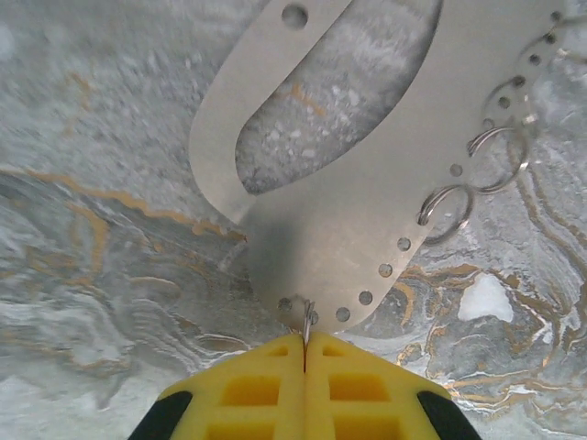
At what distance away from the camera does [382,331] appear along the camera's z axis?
0.409 ft

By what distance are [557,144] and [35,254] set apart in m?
0.181

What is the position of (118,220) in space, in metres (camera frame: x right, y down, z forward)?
(-0.056, 0.000, 0.112)

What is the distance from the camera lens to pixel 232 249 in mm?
117

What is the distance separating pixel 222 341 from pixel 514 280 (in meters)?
0.106

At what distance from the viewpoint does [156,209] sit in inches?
4.48

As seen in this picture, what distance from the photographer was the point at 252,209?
0.384 feet

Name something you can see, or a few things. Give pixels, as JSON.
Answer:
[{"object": "thin wire ring", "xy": [307, 322]}, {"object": "keyring", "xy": [427, 208]}]

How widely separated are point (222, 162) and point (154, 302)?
0.050 metres

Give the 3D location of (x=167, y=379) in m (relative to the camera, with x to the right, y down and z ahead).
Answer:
(-0.043, 0.052, 0.116)

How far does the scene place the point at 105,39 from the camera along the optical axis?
11.0cm

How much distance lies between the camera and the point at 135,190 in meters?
0.113

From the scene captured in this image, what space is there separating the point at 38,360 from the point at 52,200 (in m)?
0.050

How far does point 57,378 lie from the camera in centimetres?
11.2

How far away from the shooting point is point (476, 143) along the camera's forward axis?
0.413 feet
